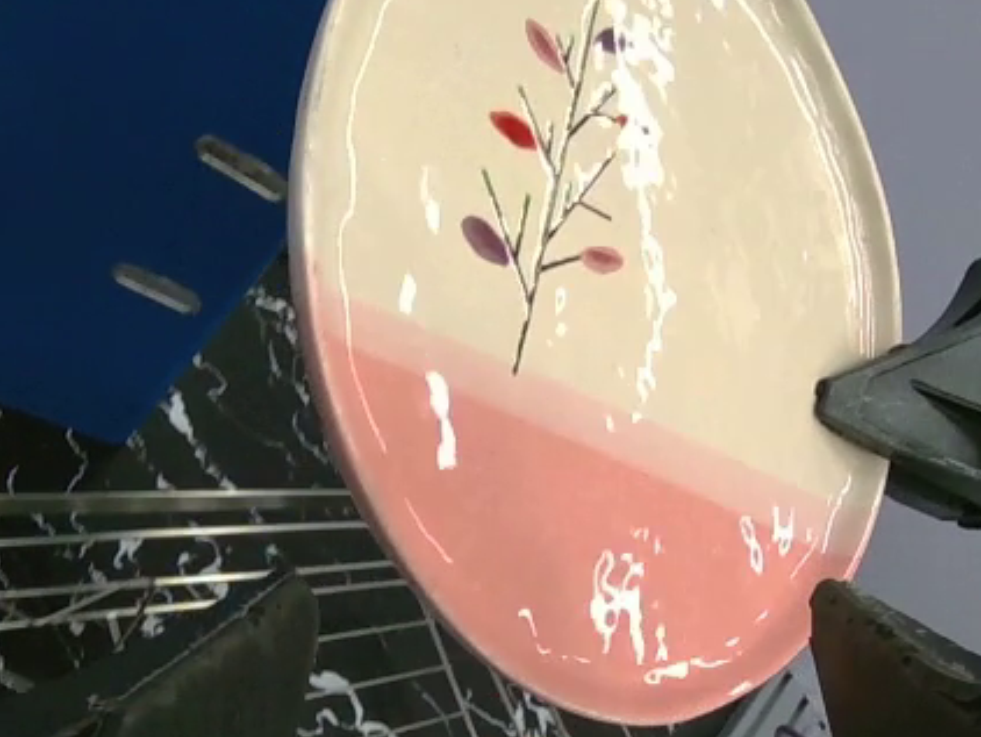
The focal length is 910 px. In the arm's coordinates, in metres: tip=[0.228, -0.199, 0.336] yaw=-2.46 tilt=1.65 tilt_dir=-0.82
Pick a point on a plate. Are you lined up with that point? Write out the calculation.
Plate: pixel (591, 242)
Spot straight below the gripper: below the picture
Offset right in the picture ~ -0.006 m
Offset up in the picture ~ 0.095 m
Picture right, in the arm's axes = (cos(yaw), sin(yaw)) = (cos(-2.46), sin(-2.46)) = (-0.777, -0.630)
Picture up, in the arm's axes = (-sin(yaw), cos(yaw)) = (0.630, -0.777)
Move = offset right * picture right + offset up * picture up = -0.006 * (-0.777, -0.630) + 0.095 * (0.630, -0.777) = (0.065, -0.070) m
New position = tip + move = (0.228, -0.199) + (0.065, -0.070) = (0.293, -0.269) m
Distance to move = sqrt(0.065**2 + (-0.070)**2) = 0.096 m
Lined up (within 0.02 m)? 0.096 >= 0.02, so no
